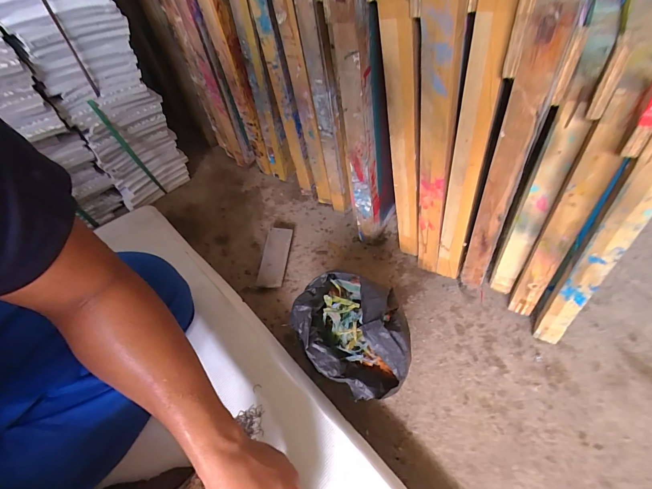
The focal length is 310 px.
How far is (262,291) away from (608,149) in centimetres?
54.0

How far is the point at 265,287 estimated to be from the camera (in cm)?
60.9

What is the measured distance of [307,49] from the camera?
18.10 inches

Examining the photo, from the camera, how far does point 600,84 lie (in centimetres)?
29.3

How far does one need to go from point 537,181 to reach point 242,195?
0.58 meters

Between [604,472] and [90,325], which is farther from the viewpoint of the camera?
[604,472]

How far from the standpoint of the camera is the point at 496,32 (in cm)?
31.5

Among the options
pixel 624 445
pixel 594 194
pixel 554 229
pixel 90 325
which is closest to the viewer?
pixel 90 325

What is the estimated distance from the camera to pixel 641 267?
2.055ft

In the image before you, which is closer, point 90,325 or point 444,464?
point 90,325

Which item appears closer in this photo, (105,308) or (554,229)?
(105,308)

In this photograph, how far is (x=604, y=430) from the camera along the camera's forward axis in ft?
1.58

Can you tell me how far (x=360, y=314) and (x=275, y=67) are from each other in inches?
16.73

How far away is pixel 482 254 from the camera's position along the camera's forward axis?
512 mm

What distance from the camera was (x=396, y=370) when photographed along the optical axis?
1.359ft

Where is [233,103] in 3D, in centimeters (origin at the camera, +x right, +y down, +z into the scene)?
(-18.9, -28.7, 63.7)

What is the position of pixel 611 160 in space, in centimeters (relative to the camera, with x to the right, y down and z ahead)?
(29.8, -8.7, 32.8)

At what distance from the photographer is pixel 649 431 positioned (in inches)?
18.91

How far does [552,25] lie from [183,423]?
518 mm

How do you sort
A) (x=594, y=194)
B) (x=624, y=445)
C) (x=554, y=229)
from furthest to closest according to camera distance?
(x=624, y=445), (x=554, y=229), (x=594, y=194)

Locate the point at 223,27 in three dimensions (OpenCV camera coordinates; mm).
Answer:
(-168, -357, 515)

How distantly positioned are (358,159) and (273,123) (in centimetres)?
23.3

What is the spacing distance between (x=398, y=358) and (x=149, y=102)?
2.067ft
